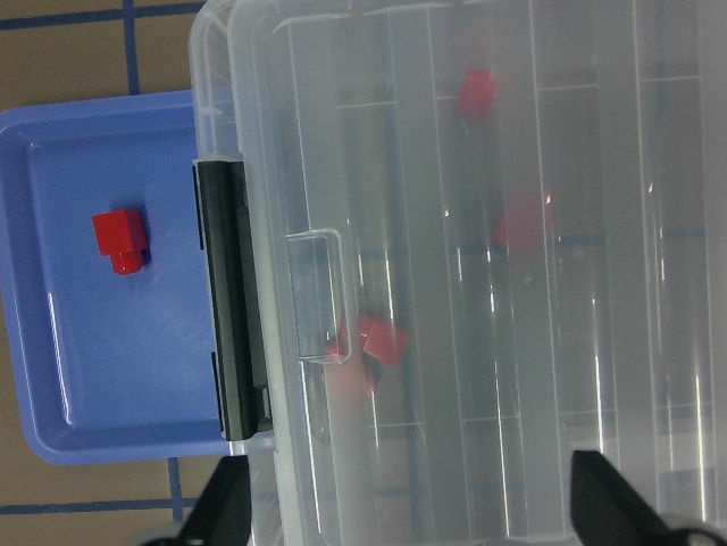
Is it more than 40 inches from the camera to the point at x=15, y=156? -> no
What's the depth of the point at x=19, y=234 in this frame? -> approx. 49.0 centimetres
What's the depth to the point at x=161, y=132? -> approx. 49.0 centimetres
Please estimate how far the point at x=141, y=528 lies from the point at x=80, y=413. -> approx. 13.3 centimetres
